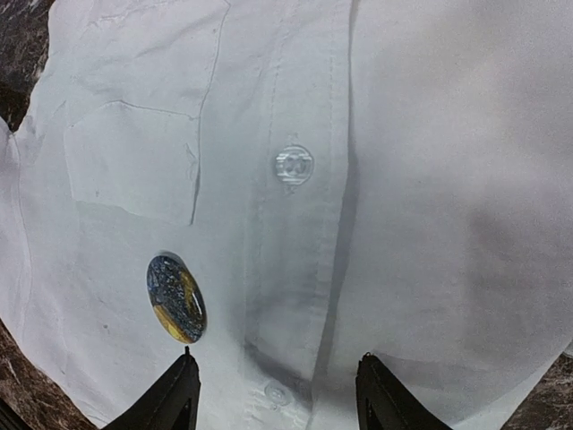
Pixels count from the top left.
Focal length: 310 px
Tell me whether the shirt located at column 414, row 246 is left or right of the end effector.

Right.

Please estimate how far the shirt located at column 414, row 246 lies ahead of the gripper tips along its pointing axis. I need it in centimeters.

1.7 centimeters.

